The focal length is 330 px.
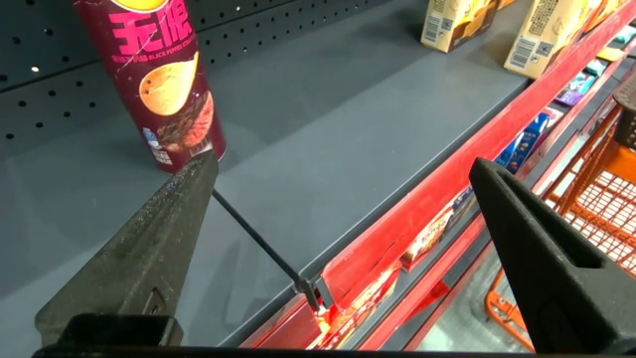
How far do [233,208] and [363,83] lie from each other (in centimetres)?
22.1

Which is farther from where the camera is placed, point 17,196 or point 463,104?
point 463,104

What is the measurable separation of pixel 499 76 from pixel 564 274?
15.55 inches

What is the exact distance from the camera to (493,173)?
107mm

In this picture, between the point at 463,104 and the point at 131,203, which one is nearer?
the point at 131,203

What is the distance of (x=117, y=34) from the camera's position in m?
0.209

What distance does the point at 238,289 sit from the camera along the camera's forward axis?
0.212 meters

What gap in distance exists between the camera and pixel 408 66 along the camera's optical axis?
40.9 centimetres

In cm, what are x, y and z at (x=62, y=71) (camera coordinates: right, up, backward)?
(-24.5, 10.7, -31.1)

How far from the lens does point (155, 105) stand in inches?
9.32

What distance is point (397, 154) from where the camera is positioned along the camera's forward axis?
301mm

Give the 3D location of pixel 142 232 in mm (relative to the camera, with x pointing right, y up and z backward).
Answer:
(-45, -13, -83)

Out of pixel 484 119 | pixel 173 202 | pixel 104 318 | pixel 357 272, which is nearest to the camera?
pixel 104 318

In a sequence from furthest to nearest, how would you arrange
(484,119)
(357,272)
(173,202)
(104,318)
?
(484,119) > (357,272) > (173,202) > (104,318)

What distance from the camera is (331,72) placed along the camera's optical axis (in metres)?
0.395

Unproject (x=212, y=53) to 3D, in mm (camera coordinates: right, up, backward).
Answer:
(-123, 154, -385)

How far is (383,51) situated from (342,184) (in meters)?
0.247

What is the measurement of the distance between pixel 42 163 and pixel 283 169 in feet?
0.718

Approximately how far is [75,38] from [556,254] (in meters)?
0.395

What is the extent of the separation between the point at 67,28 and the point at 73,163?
12.6cm

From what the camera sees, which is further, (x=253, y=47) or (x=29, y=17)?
(x=253, y=47)

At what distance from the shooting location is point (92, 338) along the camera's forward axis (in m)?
0.061

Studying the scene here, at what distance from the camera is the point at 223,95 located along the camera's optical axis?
0.357 metres
